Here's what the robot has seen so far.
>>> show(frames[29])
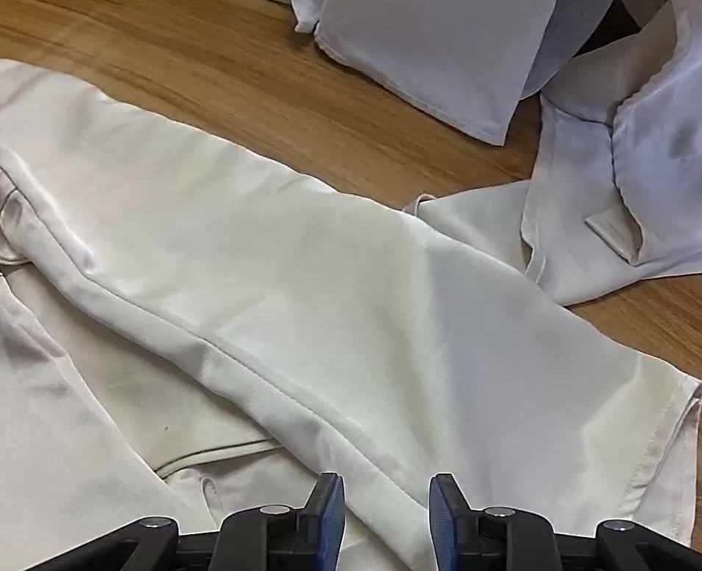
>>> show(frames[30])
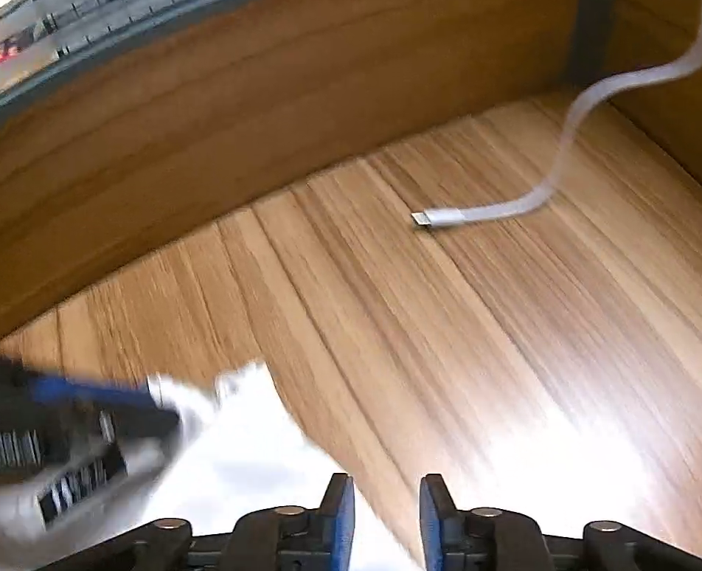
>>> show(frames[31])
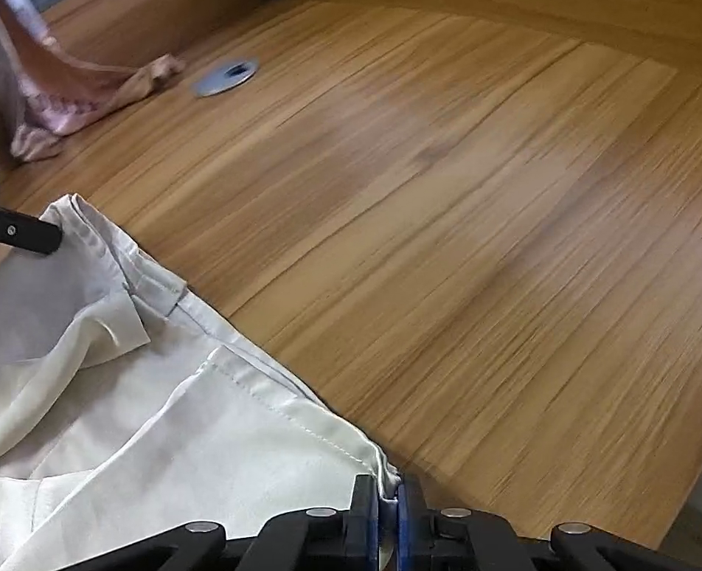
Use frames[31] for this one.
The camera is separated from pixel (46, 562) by 16.5 cm.
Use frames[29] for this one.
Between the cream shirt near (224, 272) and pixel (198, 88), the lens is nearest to the cream shirt near (224, 272).
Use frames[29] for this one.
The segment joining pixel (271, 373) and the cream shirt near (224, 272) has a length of 5.8 cm.
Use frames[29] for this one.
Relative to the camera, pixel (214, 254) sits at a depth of 26.1 cm.
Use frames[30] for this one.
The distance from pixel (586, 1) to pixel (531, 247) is 17.1 cm.
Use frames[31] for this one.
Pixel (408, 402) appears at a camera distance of 20.8 cm.
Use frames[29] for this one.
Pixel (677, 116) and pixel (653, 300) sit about 12.9 cm from each other.
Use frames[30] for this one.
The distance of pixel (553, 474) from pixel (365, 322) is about 11.5 cm.
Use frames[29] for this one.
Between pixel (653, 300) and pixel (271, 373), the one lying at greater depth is pixel (653, 300).
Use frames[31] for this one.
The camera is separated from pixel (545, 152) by 29.2 cm.
